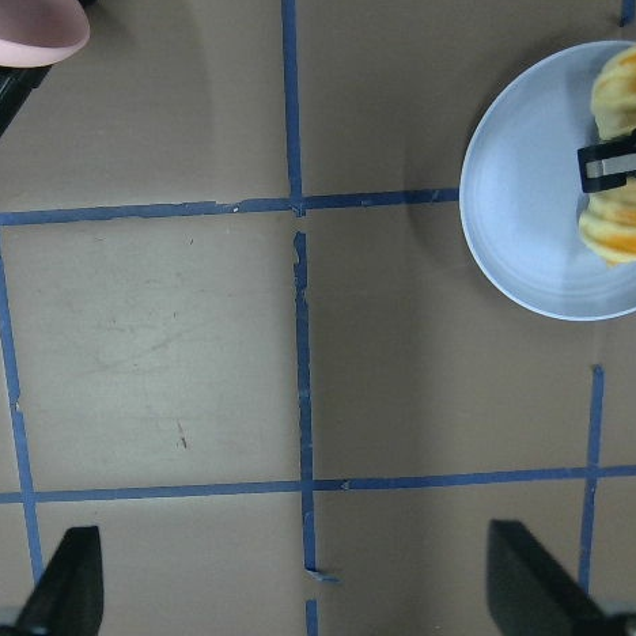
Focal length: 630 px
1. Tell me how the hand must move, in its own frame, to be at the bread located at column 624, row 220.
Right: 25.7 cm / up: 9.1 cm / forward: 29.0 cm.
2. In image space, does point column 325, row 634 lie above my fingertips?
No.
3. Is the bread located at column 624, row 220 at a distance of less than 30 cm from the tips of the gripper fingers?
No.
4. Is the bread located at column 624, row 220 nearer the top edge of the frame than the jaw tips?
Yes.
